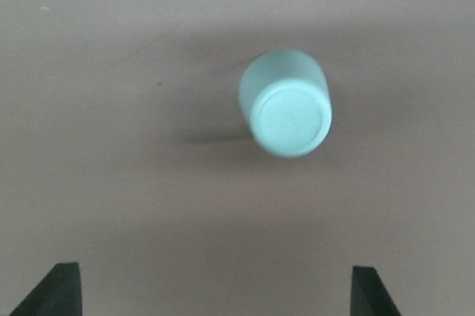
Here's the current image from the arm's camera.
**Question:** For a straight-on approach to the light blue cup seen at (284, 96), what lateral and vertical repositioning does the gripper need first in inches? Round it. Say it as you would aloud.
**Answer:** right one inch / up two inches

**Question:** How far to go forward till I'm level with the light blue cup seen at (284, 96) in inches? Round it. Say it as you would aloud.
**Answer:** six inches

